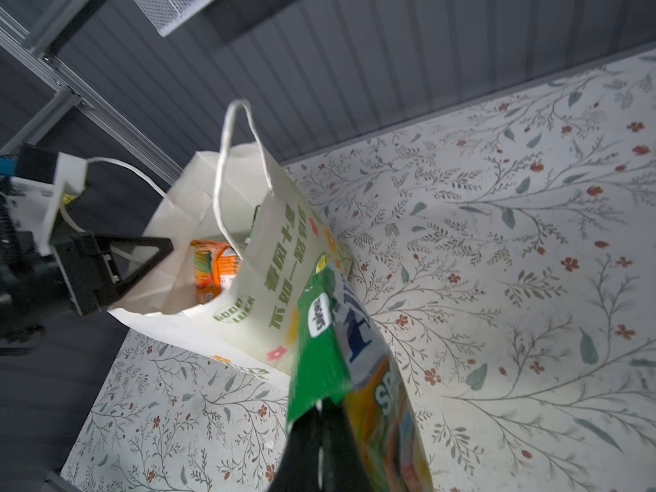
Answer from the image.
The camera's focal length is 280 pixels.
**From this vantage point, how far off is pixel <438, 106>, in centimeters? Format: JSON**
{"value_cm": 58.6}

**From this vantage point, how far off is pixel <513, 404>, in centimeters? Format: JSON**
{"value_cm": 30.1}

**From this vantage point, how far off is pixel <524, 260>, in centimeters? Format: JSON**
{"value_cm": 36.2}

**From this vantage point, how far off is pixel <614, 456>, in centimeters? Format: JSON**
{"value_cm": 25.5}

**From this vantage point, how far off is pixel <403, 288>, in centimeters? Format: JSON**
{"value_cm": 42.0}

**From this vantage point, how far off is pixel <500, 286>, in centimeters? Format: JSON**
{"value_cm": 36.0}

